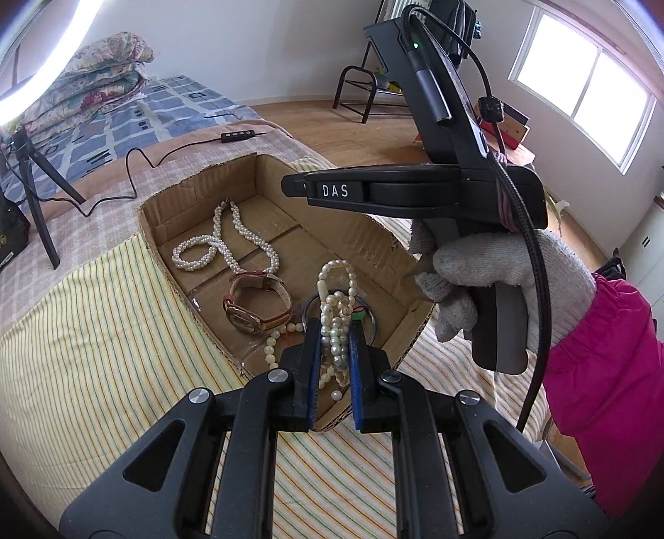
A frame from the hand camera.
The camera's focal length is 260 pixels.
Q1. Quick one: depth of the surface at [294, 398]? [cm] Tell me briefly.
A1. The surface at [294, 398] is at a depth of 7.2 cm.

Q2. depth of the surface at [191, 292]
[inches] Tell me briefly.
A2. The camera sees the surface at [191, 292] at a depth of 8.5 in.

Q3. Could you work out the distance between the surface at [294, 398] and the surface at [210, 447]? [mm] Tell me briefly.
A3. The distance separating the surface at [294, 398] and the surface at [210, 447] is roughly 32 mm.

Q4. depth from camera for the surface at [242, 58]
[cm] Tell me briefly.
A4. From where the picture was taken, the surface at [242, 58] is about 115.4 cm away.

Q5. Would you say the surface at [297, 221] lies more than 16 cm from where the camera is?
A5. Yes

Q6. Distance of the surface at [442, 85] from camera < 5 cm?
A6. No

